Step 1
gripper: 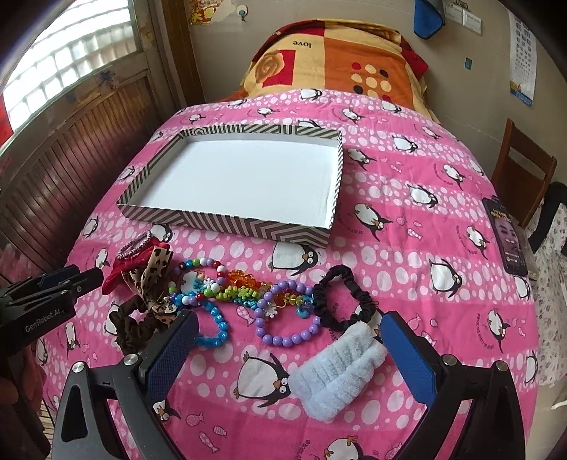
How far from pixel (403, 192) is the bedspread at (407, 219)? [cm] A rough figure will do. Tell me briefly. The vector from the bedspread at (407, 219) to pixel (403, 192) has a length of 5 cm.
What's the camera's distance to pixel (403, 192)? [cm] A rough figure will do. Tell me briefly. In camera coordinates, pixel (403, 192) has a depth of 29 cm.
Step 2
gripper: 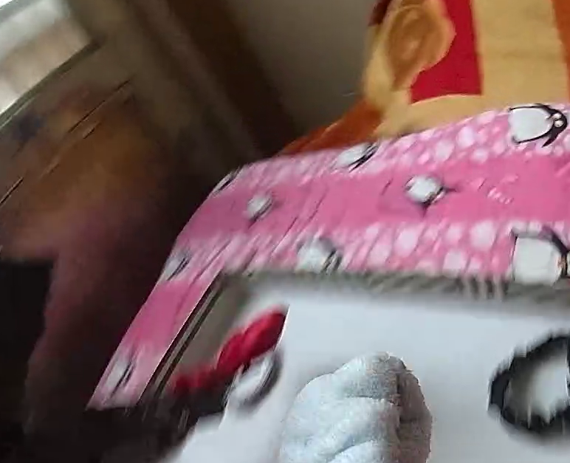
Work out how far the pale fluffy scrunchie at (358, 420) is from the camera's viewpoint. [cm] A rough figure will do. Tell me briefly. Measured from the camera, the pale fluffy scrunchie at (358, 420) is 11 cm away.
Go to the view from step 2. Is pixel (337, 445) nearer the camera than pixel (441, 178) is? yes
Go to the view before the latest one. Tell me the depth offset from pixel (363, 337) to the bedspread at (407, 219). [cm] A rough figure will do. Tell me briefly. Along the optical axis, the bedspread at (407, 219) is offset behind pixel (363, 337) by 11 cm.
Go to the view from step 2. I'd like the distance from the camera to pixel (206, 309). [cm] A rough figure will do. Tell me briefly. Pixel (206, 309) lies at roughly 39 cm from the camera.
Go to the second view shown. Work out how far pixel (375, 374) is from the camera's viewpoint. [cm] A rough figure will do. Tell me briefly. The distance from the camera to pixel (375, 374) is 12 cm.
